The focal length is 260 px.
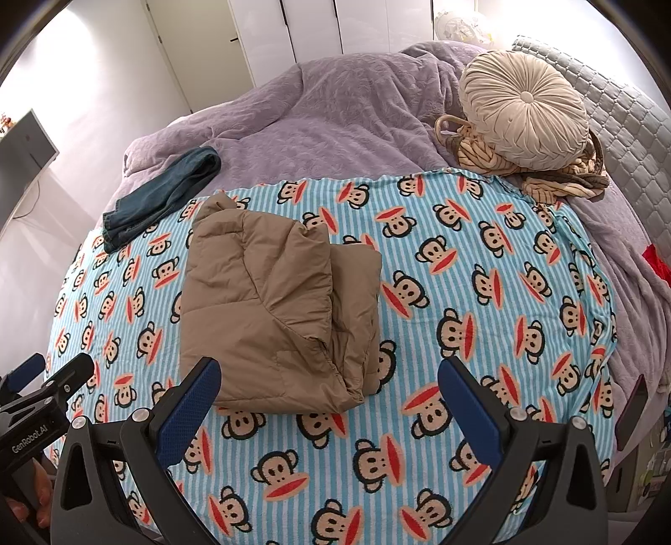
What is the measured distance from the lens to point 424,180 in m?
0.550

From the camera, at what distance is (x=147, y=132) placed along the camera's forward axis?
1616mm

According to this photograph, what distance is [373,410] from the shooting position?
333 millimetres

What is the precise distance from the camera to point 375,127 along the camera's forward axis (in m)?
0.673

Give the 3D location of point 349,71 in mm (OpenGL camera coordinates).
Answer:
(68, 695, -624)

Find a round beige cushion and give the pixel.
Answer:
(524, 109)

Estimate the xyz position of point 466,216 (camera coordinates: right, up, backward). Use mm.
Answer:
(291, 146, -474)

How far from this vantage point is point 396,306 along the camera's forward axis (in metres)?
0.412

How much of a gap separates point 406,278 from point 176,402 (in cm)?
41.3

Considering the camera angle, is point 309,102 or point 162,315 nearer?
point 162,315

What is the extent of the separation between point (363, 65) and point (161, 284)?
33.71 inches

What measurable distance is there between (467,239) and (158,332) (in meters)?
0.646

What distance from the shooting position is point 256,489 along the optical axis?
283 millimetres

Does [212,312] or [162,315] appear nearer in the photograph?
[212,312]

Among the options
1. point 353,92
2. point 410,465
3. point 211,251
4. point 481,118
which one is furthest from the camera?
point 353,92

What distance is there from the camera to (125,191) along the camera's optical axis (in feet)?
2.459

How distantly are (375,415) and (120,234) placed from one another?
2.599ft

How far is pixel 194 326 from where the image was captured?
0.320m
